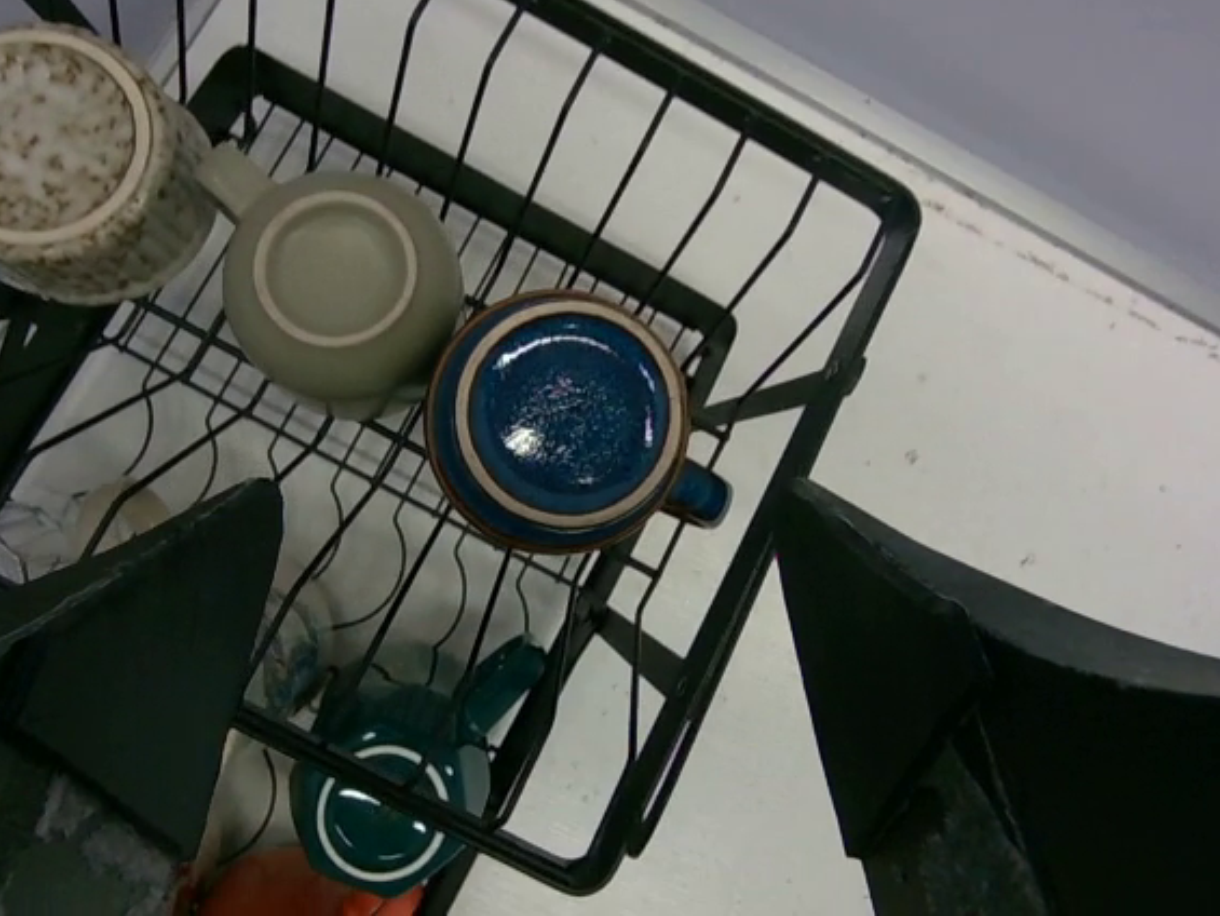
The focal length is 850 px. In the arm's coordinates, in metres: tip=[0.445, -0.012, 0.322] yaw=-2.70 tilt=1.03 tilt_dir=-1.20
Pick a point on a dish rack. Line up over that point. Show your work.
Dish rack: at (381, 35)
Going straight down, the gripper lands at: (503, 546)
Error right in the picture ≈ -0.058 m
Error up in the picture ≈ 0.291 m
Picture right, in the arm's axes = (cos(yaw), sin(yaw)) = (cos(-2.70), sin(-2.70)) = (-0.904, -0.427)
Picture up, in the arm's axes = (-sin(yaw), cos(yaw)) = (0.427, -0.904)
Move = error right × picture right + error up × picture up = -0.058 × (-0.904, -0.427) + 0.291 × (0.427, -0.904) = (0.177, -0.238) m
Target = tip + move = (0.445, -0.012) + (0.177, -0.238) = (0.622, -0.250) m
Distance to move = √(0.177² + (-0.238)²) = 0.297 m
Lined up already (within 0.02 m)? 0.297 ≥ 0.02, so no
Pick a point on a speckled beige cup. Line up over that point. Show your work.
Speckled beige cup: at (55, 158)
Going straight down, the gripper lands at: (503, 546)
Error right in the picture ≈ -0.117 m
Error up in the picture ≈ 0.099 m
Picture right, in the arm's axes = (cos(yaw), sin(yaw)) = (cos(-2.70), sin(-2.70)) = (-0.904, -0.427)
Picture up, in the arm's axes = (-sin(yaw), cos(yaw)) = (0.427, -0.904)
Move = error right × picture right + error up × picture up = -0.117 × (-0.904, -0.427) + 0.099 × (0.427, -0.904) = (0.148, -0.040) m
Target = tip + move = (0.445, -0.012) + (0.148, -0.040) = (0.593, -0.052) m
Distance to move = √(0.148² + (-0.040)²) = 0.153 m
Lined up already (within 0.02 m)? 0.153 ≥ 0.02, so no
